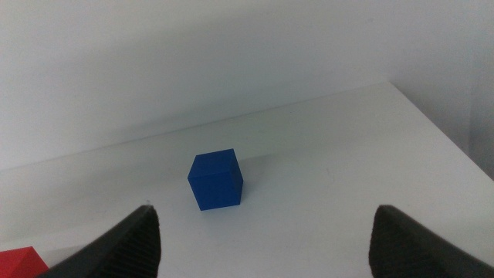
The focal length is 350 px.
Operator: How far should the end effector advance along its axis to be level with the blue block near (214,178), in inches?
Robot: 10.2
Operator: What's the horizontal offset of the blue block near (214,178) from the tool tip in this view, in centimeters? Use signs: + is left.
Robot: 4.5
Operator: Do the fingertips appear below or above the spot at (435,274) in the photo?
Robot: above
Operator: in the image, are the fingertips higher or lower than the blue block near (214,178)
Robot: lower
